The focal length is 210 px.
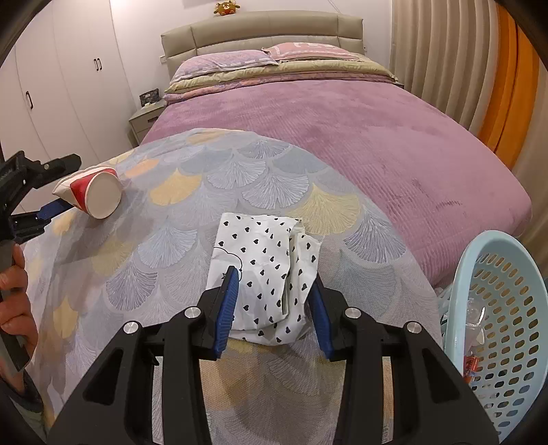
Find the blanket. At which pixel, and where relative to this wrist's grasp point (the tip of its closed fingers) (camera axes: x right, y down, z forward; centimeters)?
[223,178], offset (-5.1, -7.9, 7.0)

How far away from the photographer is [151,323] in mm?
119

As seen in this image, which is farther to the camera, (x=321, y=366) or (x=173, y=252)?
(x=173, y=252)

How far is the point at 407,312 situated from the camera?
0.109m

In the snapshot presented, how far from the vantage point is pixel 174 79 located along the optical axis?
1072mm

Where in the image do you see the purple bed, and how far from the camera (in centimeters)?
[343,130], 63.9 centimeters

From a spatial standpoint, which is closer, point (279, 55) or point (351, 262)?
point (351, 262)

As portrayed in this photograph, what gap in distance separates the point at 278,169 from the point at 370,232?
0.103 metres

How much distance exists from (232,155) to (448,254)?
0.440 m

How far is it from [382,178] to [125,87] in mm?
2317

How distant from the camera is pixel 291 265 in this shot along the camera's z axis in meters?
0.110

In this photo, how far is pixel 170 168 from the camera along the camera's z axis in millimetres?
224

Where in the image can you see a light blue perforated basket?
(497, 308)

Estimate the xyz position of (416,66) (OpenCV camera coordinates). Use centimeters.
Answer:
(137.7, -150.8, 126.7)

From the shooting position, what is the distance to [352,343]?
6.2cm

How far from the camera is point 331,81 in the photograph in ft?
3.657

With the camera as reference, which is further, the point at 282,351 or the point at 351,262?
the point at 351,262

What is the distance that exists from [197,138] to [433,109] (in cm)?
136.4

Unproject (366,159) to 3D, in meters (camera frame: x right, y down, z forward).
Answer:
(0.253, -0.173, 0.526)

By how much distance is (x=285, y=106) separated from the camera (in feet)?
2.655
